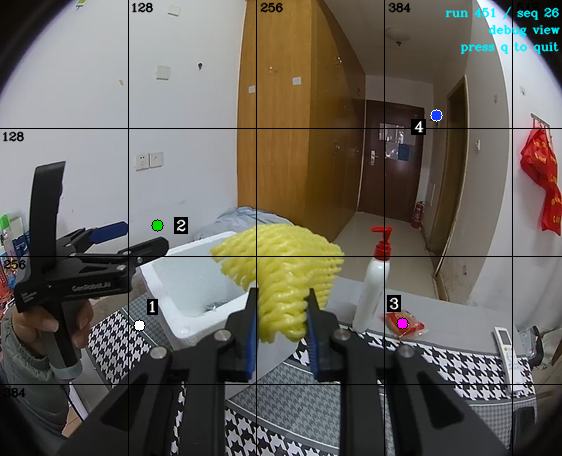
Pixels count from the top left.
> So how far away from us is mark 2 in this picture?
Around 111.1 centimetres
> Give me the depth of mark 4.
Around 222.2 centimetres
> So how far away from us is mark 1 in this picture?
Around 33.9 centimetres
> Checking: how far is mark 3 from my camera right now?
Around 34.3 centimetres
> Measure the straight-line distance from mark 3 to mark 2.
Around 125.0 centimetres
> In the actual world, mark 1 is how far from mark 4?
Around 385.0 centimetres
